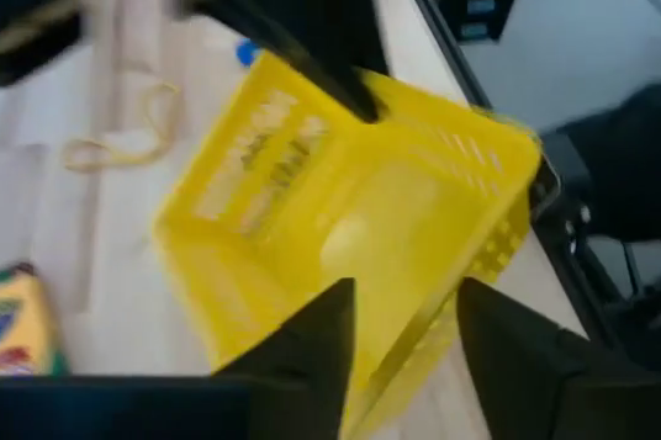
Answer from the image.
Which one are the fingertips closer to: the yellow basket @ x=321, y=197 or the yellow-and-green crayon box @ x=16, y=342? the yellow basket
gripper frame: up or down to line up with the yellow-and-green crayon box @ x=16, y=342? down
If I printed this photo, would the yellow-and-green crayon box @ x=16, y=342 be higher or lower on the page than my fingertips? lower
